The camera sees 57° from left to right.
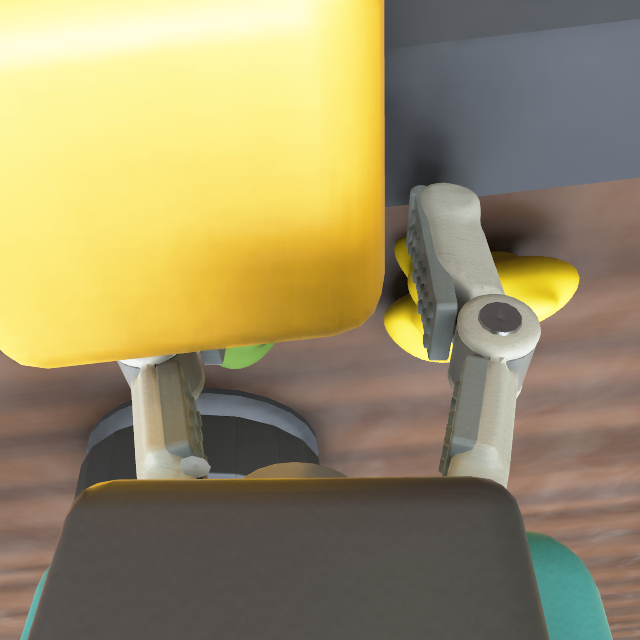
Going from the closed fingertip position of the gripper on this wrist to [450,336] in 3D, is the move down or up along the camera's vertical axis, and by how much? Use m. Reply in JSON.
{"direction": "down", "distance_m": 0.017}

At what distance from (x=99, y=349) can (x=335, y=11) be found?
0.165ft

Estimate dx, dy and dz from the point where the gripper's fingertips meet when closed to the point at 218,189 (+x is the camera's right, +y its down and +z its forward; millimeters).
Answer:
(-11, 1, -60)

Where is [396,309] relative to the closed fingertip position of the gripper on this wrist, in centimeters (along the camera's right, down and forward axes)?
(2.6, 1.1, 8.9)

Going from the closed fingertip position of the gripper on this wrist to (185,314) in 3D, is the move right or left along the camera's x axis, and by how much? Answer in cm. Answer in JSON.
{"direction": "left", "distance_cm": 1.7}

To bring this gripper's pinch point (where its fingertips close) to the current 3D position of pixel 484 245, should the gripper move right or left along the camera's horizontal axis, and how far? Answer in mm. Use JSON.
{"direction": "right", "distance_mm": 29}

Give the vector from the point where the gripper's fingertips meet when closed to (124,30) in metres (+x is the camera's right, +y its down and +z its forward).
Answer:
(-0.017, -0.009, -0.071)

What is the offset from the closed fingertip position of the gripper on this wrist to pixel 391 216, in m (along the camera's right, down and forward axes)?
(0.023, -0.020, 0.080)

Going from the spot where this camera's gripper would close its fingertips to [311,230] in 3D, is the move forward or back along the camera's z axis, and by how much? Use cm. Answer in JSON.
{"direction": "back", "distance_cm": 5.5}

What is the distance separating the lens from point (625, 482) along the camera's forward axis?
374 mm

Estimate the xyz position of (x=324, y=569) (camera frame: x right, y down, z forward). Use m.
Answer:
(0.000, 0.015, 0.036)

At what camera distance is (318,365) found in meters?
0.258

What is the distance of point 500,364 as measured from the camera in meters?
0.089

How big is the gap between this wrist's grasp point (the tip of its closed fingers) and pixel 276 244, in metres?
0.054

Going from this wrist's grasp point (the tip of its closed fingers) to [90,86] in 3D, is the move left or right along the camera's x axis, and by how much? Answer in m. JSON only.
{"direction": "left", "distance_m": 0.021}

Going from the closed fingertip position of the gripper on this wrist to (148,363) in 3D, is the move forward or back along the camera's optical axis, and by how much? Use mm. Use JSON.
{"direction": "back", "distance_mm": 27}

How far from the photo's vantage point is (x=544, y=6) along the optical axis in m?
0.100

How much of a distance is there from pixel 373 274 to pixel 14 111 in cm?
4.2

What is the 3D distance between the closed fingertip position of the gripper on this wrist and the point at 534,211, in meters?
0.113

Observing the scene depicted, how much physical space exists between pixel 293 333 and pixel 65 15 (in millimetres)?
44
